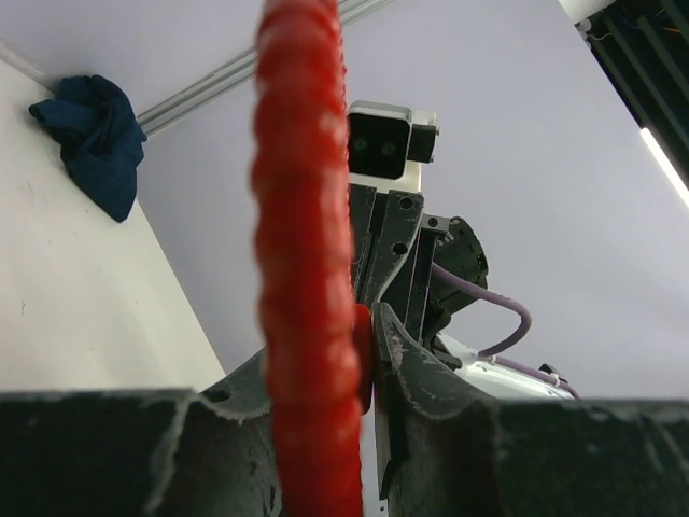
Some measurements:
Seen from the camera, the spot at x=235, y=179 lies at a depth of 83.0 cm.
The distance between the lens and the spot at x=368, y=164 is 26.8 cm.
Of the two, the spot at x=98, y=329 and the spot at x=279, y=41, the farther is the spot at x=98, y=329.
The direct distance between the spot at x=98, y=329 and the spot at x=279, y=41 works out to 51.9 cm.
